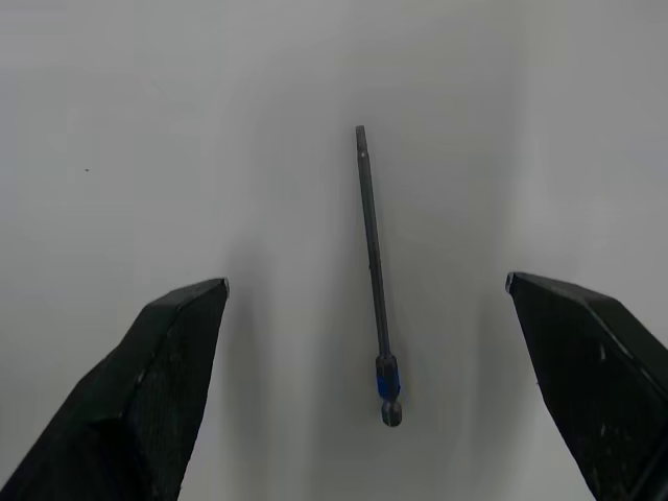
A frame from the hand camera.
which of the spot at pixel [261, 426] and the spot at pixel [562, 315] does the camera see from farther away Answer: the spot at pixel [261, 426]
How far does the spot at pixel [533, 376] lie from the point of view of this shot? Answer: approximately 12.2 cm
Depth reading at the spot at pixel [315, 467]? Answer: approximately 13.2 cm
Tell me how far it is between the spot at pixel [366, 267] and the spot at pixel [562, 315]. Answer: approximately 5.3 cm
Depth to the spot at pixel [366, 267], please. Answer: approximately 11.9 cm
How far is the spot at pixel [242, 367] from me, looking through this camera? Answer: approximately 12.5 cm
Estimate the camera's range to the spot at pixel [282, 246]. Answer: approximately 11.8 cm
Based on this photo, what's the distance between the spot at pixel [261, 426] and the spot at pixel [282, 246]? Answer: approximately 5.8 cm
